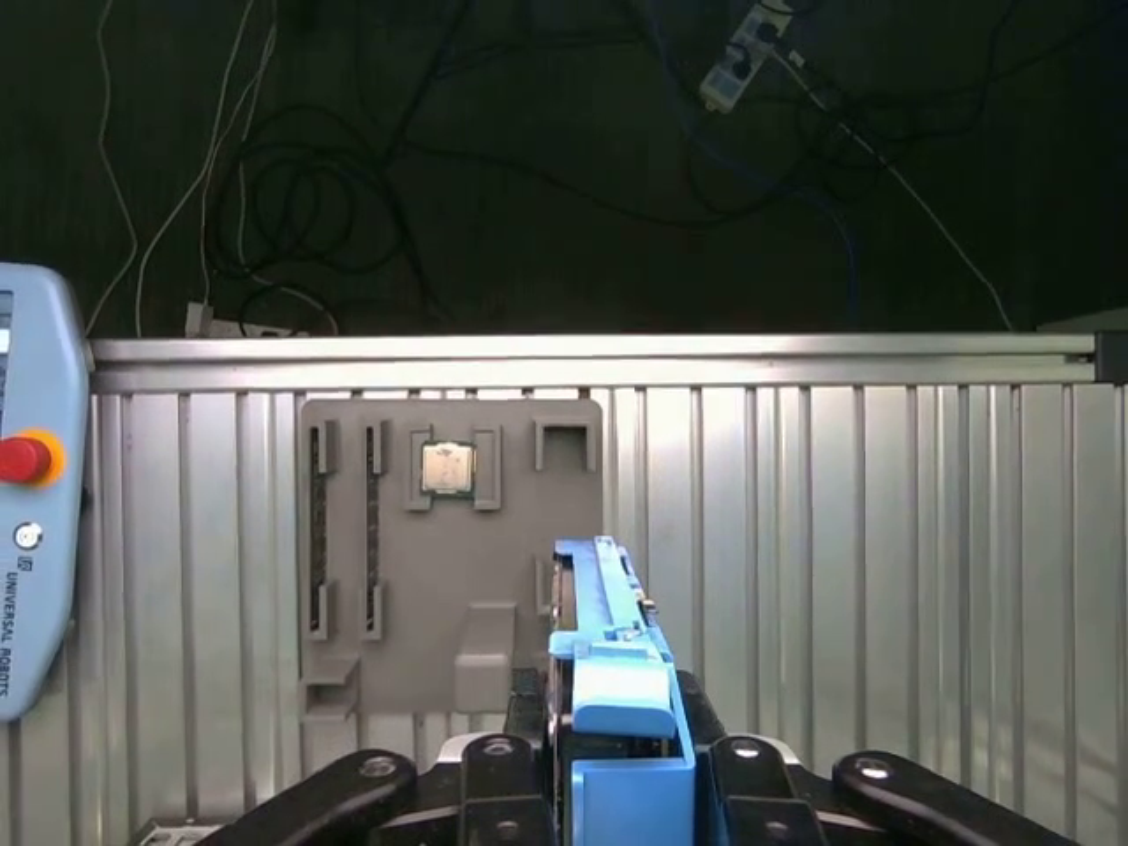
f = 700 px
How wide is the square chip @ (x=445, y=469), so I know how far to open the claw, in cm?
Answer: 3.4 centimeters
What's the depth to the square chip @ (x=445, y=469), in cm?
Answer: 46.9 centimeters
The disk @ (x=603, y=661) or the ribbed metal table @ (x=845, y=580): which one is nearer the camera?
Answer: the disk
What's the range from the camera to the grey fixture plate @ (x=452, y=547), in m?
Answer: 0.479 meters
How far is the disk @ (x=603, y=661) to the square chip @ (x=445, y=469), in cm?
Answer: 34.8 centimeters
